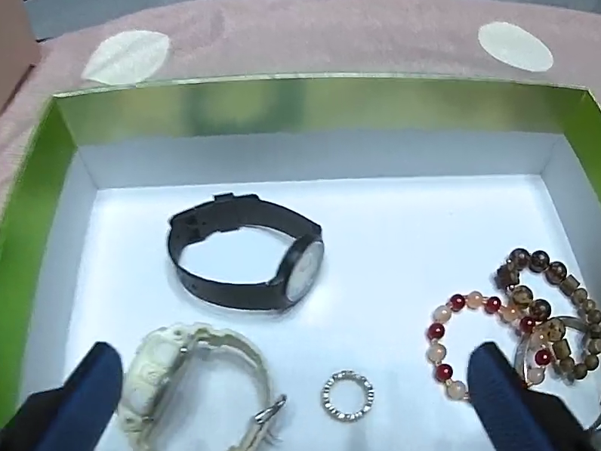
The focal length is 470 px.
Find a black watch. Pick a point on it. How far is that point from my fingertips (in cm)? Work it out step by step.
Where the fingertips would meet: pixel (292, 338), depth ≈ 13.1 cm
Black watch: pixel (232, 211), depth ≈ 22.7 cm
Ahead = object depth - fingertip depth = 22.7 - 13.1 = 9.6 cm
Right of the fingertips ≈ -3.0 cm
Down from the fingertips ≈ -3.8 cm
Total distance = √(ahead² + right² + down²) = √(9.6² + (-3.0)² + (-3.8)²) = 10.8 cm
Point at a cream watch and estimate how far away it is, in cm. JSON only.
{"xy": [164, 353], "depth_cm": 15.9}
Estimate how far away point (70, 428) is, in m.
0.077
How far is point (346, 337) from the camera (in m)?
0.205
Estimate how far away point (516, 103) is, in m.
0.213
